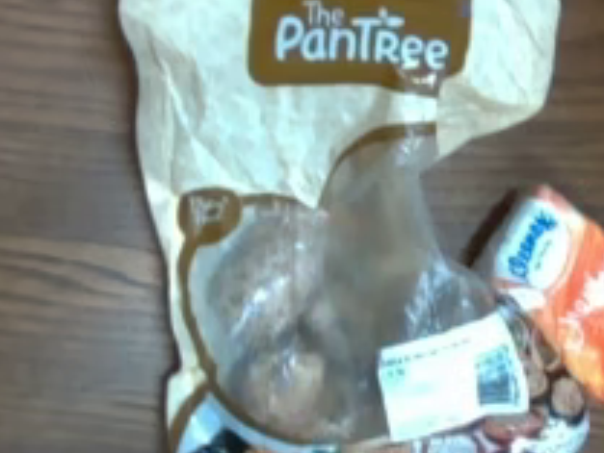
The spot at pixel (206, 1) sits 30.2 centimeters from the camera.
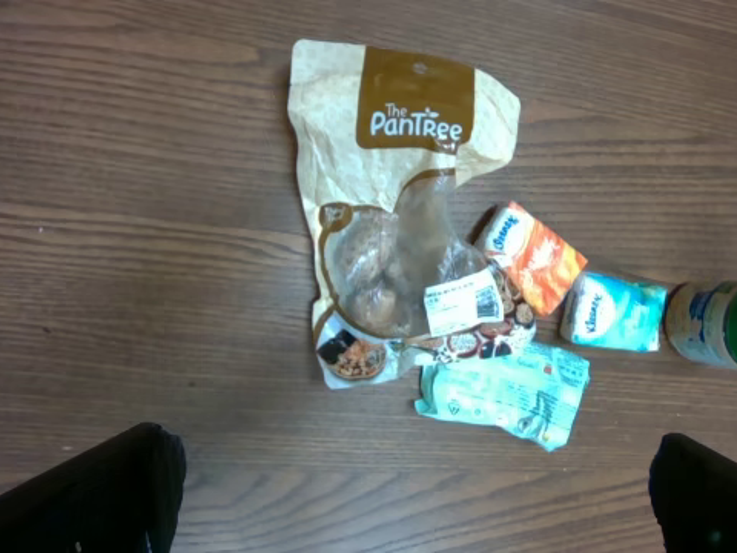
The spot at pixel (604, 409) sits 37.9 centimeters from the camera.
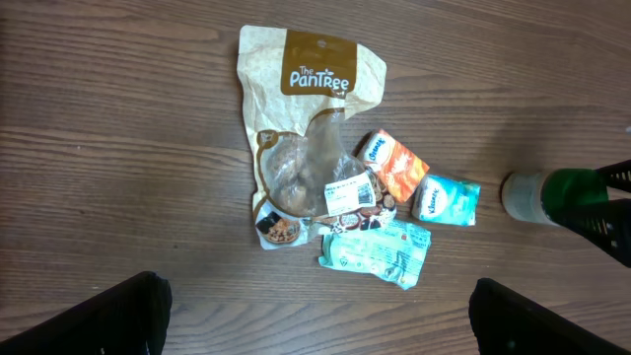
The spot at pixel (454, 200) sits 36.2 centimeters from the camera.
